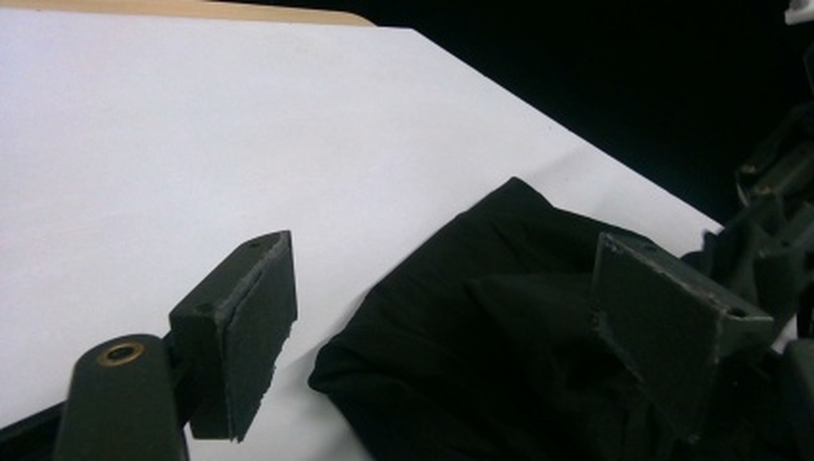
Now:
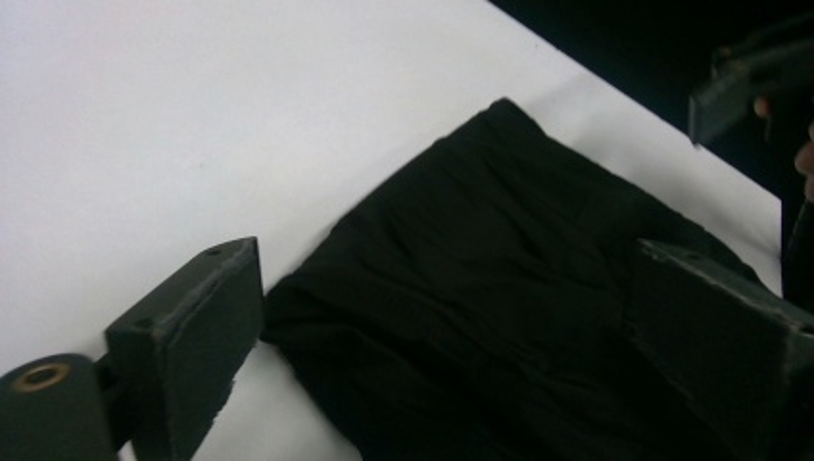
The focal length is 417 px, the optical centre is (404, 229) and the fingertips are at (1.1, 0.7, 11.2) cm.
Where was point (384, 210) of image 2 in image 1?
[406, 276]
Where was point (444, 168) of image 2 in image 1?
[457, 236]
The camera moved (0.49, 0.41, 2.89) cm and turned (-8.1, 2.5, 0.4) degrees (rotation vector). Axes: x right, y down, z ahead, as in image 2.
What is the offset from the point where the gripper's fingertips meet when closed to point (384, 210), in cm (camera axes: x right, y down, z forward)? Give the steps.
Match in image 1: (406, 276)
Lens distortion: small
Corrected for the turn = (406, 276) rotated by (8.1, -2.5, -0.4) degrees = (388, 217)
Shift in y = 217 - 210 = 7 px, too small to triangulate
Estimated depth ≈ 16.9 cm
Right of the camera = (x - centre x) * depth / focal length = (384 - 404) * 16.9 / 417 = -0.8 cm
Down from the camera = (y - centre y) * depth / focal length = (210 - 229) * 16.9 / 417 = -0.8 cm
From the fingertips = (right, down, depth) - fingertips = (-0.8, -0.8, 16.9) - (1.1, 0.7, 11.2) = (-1.9, -1.5, 5.7) cm
Between the fingers? no
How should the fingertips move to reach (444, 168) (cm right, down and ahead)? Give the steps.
Match in image 1: (457, 236)
Lens distortion: small
Corrected for the turn = (457, 236) rotated by (8.1, -2.5, -0.4) degrees = (439, 177)
Shift in y = 177 - 168 = 9 px, too small to triangulate
Estimated depth ≈ 20.4 cm
Right of the camera = (x - centre x) * depth / focal length = (444 - 404) * 20.4 / 417 = 2.0 cm
Down from the camera = (y - centre y) * depth / focal length = (168 - 229) * 20.4 / 417 = -3.0 cm
From the fingertips = (right, down, depth) - fingertips = (2.0, -3.0, 20.4) - (1.1, 0.7, 11.2) = (0.9, -3.7, 9.2) cm
Between the fingers? no
